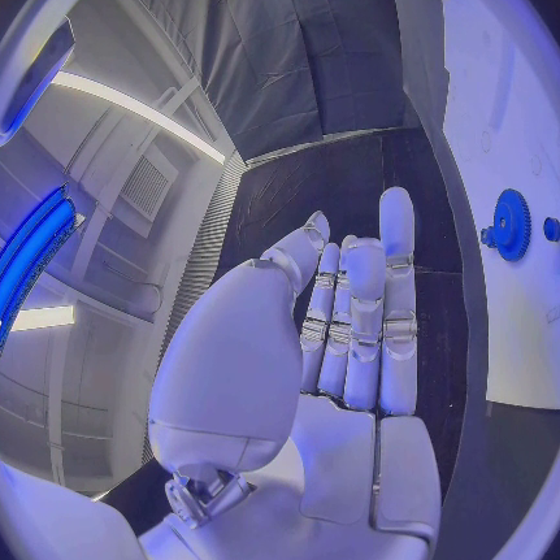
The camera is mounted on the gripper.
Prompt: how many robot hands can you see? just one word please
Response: one

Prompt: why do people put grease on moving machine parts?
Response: it cuts down friction so the parts move smoothly and wear out more slowly.

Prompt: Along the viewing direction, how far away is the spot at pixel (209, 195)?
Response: The depth at the spot at pixel (209, 195) is 150.3 centimeters.

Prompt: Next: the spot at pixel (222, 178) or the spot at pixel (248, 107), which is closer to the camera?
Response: Between the spot at pixel (222, 178) and the spot at pixel (248, 107), the one closer to the camera is the spot at pixel (248, 107).

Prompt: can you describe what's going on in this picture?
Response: a pale robotic hand with jointed fingers reaches out in the middle of a wide, curved view. there's a light surface with some toothed parts on the right, and dark draped fabric behind the hand. on the left you can see a ceiling with bright strip lights and a vent.

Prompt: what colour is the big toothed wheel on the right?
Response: blue

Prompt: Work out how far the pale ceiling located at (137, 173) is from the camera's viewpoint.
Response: Measured from the camera, the pale ceiling located at (137, 173) is 121.6 centimeters away.

